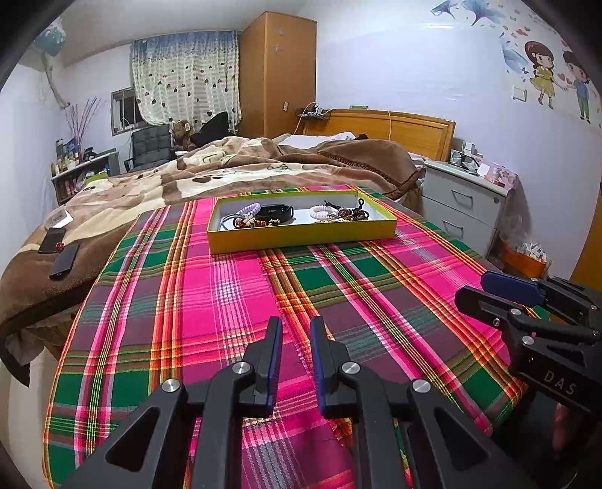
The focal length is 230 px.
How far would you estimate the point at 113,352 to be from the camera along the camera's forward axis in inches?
5.97

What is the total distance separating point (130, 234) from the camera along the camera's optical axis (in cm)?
34.7

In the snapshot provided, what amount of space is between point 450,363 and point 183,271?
307mm

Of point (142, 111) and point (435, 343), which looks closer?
point (435, 343)

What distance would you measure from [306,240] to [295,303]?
0.381 ft

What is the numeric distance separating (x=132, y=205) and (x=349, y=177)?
2.871 ft

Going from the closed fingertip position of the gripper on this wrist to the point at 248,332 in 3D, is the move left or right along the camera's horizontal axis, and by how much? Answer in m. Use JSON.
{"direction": "left", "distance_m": 0.043}

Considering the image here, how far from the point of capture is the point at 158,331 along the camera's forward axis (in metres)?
0.182

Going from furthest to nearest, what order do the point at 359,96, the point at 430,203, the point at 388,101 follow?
1. the point at 359,96
2. the point at 388,101
3. the point at 430,203

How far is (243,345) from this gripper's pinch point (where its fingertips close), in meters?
0.075

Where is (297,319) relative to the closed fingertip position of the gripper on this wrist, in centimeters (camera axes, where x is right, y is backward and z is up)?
(-0.1, -7.6, -1.6)

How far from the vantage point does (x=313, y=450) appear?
109 mm

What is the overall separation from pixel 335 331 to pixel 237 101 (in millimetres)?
2838

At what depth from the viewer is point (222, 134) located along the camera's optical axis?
2208mm

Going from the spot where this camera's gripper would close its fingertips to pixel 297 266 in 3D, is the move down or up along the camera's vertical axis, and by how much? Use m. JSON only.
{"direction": "up", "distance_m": 0.030}

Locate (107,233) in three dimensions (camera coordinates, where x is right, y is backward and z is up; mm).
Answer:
(-556, -499, 88)

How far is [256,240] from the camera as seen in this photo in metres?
0.299

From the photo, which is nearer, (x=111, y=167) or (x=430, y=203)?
(x=430, y=203)

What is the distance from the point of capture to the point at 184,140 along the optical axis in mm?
2014

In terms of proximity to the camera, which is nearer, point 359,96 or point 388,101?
point 388,101

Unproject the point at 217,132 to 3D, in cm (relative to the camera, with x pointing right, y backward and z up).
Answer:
(-90.4, -216.6, 145.9)

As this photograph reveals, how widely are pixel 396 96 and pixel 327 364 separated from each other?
179.3 centimetres

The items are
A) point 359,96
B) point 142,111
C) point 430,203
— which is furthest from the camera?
point 142,111

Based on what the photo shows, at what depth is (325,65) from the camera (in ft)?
5.286

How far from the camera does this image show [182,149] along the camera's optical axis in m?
2.027

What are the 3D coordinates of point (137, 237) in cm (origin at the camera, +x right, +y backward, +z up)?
(-28.6, -33.7, 4.5)

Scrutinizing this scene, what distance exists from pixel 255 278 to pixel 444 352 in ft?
0.694
